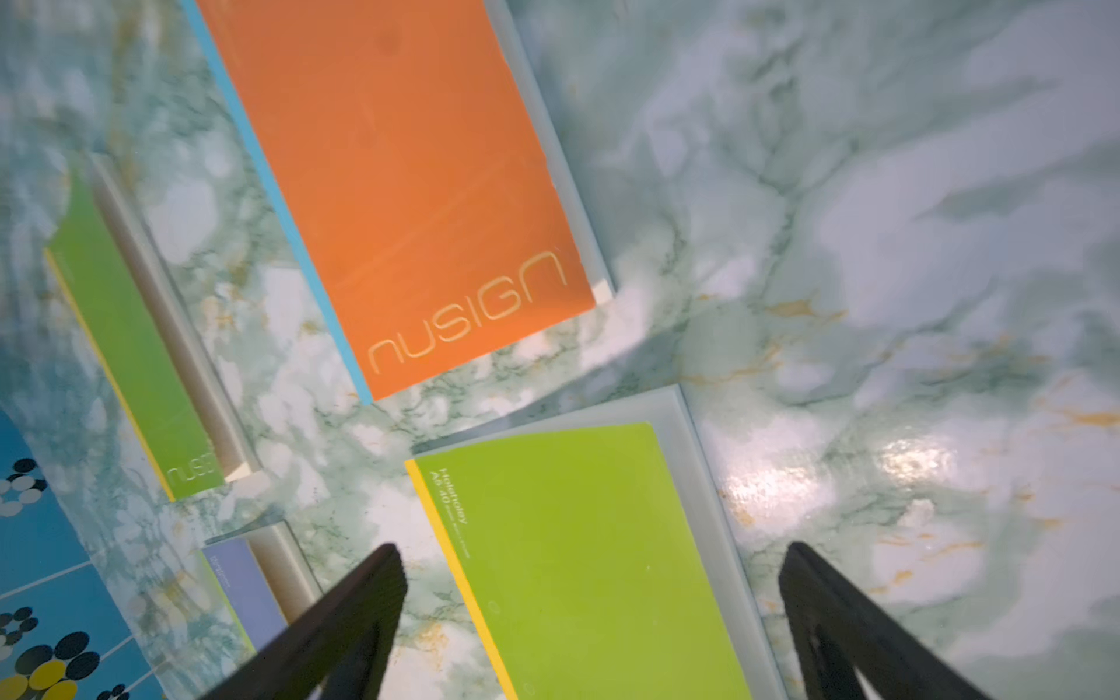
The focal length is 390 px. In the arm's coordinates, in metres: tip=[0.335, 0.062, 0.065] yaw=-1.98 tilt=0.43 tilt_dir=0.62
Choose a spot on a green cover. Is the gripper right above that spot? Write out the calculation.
Green cover: pixel (562, 528)
Spot straight below the gripper: (634, 452)
Error right in the picture ≈ -0.030 m
Error up in the picture ≈ -0.040 m
Picture right, in the arm's axes = (cos(yaw), sin(yaw)) = (cos(-1.98), sin(-1.98)) = (-0.398, -0.917)
Picture up, in the arm's axes = (-sin(yaw), cos(yaw)) = (0.917, -0.398)
Move = error right × picture right + error up × picture up = -0.030 × (-0.398, -0.917) + (-0.040) × (0.917, -0.398) = (-0.025, 0.043) m
New position = tip + move = (0.335, 0.062) + (-0.025, 0.043) = (0.310, 0.105) m
Distance to move = √((-0.025)² + 0.043²) = 0.050 m
Lined up (within 0.02 m)? 0.050 ≥ 0.02, so no
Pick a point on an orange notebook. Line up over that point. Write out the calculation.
Orange notebook: pixel (414, 168)
Spot straight below the gripper: (634, 452)
Error right in the picture ≈ -0.087 m
Error up in the picture ≈ 0.096 m
Picture right, in the arm's axes = (cos(yaw), sin(yaw)) = (cos(-1.98), sin(-1.98)) = (-0.398, -0.917)
Picture up, in the arm's axes = (-sin(yaw), cos(yaw)) = (0.917, -0.398)
Move = error right × picture right + error up × picture up = -0.087 × (-0.398, -0.917) + 0.096 × (0.917, -0.398) = (0.123, 0.042) m
New position = tip + move = (0.335, 0.062) + (0.123, 0.042) = (0.458, 0.104) m
Distance to move = √(0.123² + 0.042²) = 0.130 m
Lined up already (within 0.02 m)? 0.130 ≥ 0.02, so no
